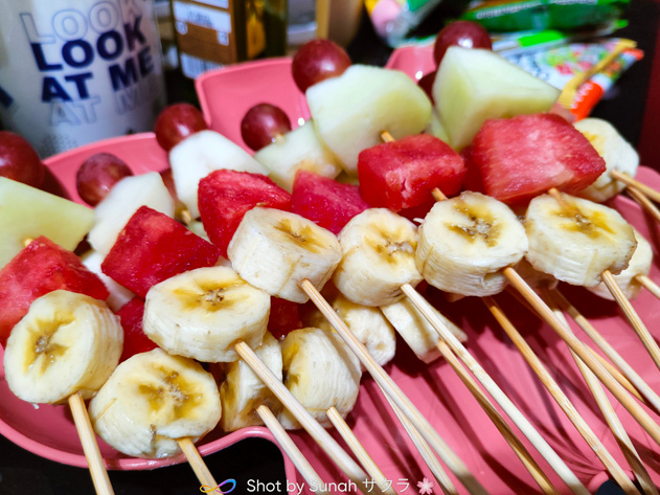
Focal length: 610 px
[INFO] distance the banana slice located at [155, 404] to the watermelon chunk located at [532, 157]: 120 millimetres
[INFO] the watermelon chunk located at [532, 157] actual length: 38 millimetres
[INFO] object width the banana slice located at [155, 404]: 31 millimetres
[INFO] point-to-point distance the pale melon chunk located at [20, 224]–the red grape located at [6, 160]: 27 millimetres
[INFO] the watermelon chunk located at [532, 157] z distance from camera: 172 millimetres
